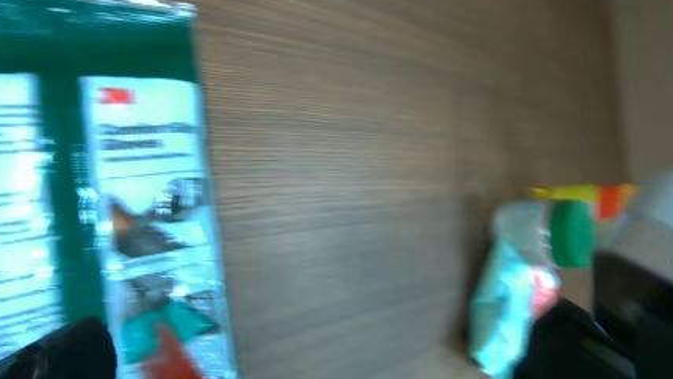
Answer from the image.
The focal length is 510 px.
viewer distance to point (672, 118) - 29 inches
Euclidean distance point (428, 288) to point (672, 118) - 23 inches
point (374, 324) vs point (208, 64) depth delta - 3 inches
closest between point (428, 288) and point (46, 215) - Point (46, 215)
